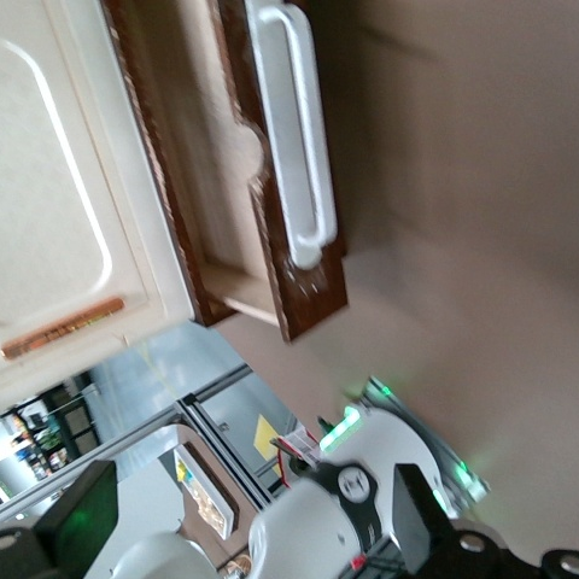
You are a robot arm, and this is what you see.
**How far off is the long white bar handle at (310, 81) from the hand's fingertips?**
247 mm

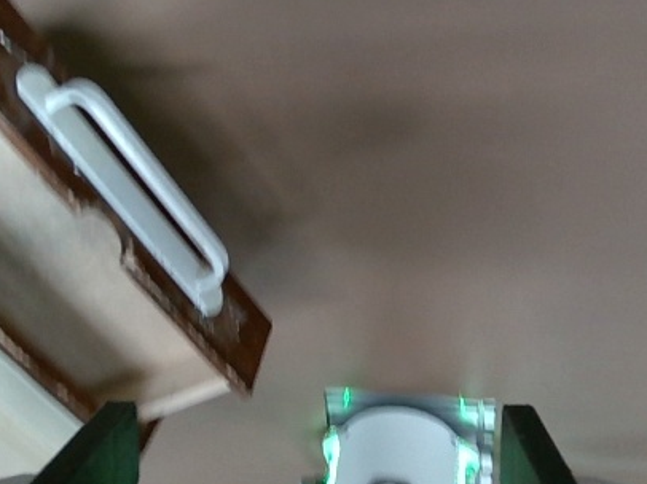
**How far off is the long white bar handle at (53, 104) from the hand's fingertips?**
309 mm

